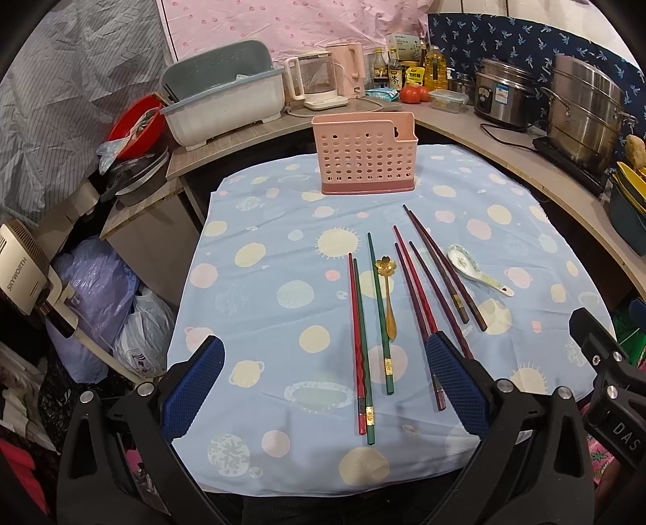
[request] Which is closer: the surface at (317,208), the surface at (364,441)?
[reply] surface at (364,441)
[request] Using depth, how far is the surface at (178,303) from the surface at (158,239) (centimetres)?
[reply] 35.3
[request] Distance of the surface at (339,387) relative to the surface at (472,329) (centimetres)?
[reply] 17.0
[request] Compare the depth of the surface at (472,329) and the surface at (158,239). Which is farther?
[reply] surface at (158,239)
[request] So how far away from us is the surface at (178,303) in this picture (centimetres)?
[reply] 95.3
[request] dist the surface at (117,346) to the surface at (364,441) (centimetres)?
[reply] 103.0
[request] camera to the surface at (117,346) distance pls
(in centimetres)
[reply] 70.4
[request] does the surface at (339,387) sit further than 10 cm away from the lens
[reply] yep
